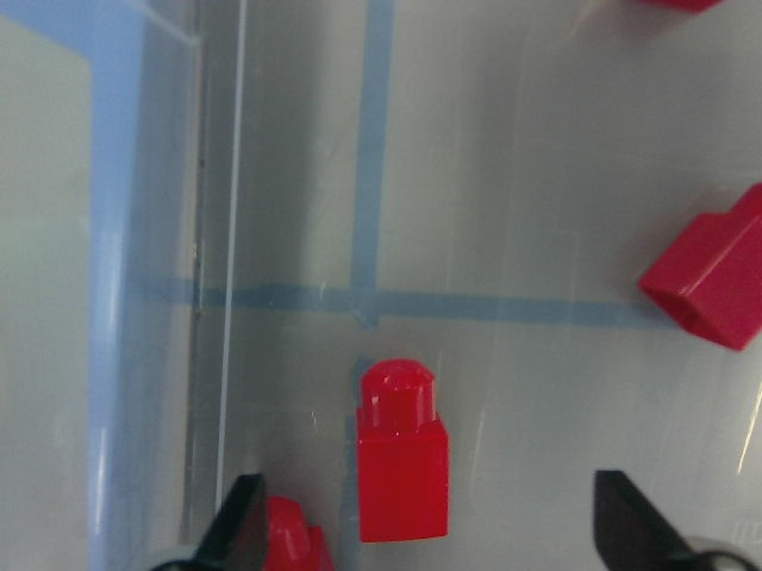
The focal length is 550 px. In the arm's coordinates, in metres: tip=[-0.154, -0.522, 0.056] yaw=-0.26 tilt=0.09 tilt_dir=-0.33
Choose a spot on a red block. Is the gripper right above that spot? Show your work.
Red block: at (403, 445)
Spot straight below the gripper: (416, 453)
Offset right in the image: about -0.004 m
Offset up in the image: about 0.003 m
Image right, in the arm's axes = (cos(yaw), sin(yaw)) = (cos(-0.26), sin(-0.26)) = (0.966, -0.257)
Image up, in the arm's axes = (-sin(yaw), cos(yaw)) = (0.257, 0.966)
Move = offset right * image right + offset up * image up = -0.004 * (0.966, -0.257) + 0.003 * (0.257, 0.966) = (-0.003, 0.004) m
New position = tip + move = (-0.154, -0.522) + (-0.003, 0.004) = (-0.157, -0.518) m
Distance to move = sqrt((-0.003)^2 + 0.004^2) = 0.005 m
Lined up (within 0.02 m)? 0.005 < 0.02, so yes
